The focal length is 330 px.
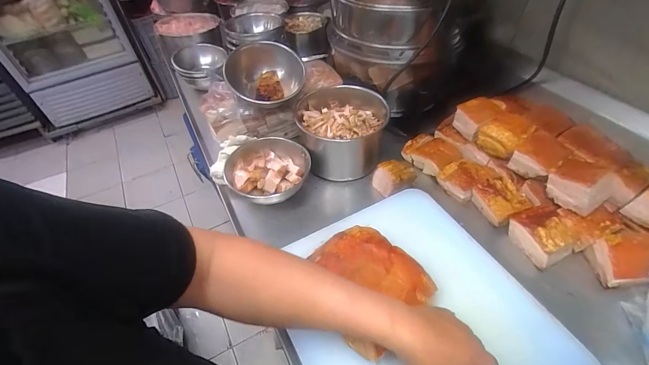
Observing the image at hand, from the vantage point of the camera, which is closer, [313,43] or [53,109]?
[313,43]

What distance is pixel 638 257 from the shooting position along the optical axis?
512 millimetres

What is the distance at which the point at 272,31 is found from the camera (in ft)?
3.07

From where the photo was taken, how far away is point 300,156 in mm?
711

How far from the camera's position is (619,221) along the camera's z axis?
563 millimetres

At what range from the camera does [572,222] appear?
21.79 inches

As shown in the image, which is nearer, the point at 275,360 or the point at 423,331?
the point at 423,331

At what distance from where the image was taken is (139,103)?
238.0 centimetres

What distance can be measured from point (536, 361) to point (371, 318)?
0.26m

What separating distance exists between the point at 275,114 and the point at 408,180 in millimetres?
318

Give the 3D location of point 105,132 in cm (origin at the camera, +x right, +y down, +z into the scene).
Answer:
(-154.1, -35.5, 228.5)

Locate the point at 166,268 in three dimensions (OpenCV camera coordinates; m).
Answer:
(-0.132, 0.072, 0.271)

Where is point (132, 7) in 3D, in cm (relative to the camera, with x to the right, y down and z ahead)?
(-126.2, -114.5, 213.0)

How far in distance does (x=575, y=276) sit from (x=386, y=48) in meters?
0.55

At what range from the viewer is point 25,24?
2.02 meters

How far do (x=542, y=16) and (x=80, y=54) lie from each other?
260.2 cm

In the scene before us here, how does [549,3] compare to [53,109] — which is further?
[53,109]

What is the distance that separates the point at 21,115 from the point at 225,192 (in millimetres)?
2223

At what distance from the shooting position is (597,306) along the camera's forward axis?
535 millimetres

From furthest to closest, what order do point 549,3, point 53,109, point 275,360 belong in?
point 53,109 > point 275,360 > point 549,3

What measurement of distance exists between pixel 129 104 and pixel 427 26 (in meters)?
2.39

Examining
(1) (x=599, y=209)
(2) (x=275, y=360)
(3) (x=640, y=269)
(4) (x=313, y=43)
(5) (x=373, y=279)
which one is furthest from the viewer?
(2) (x=275, y=360)

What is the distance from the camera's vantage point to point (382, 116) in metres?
0.73
